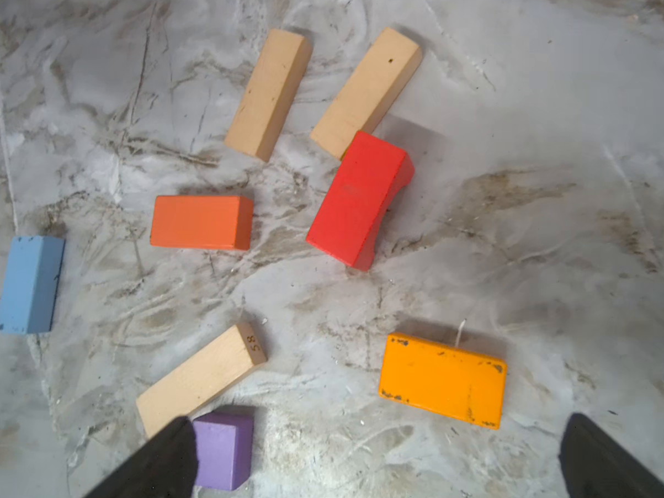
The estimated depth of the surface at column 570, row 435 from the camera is 3 inches.
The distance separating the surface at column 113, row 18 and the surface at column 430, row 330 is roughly 13 inches.
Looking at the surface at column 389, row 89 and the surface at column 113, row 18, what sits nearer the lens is the surface at column 389, row 89.
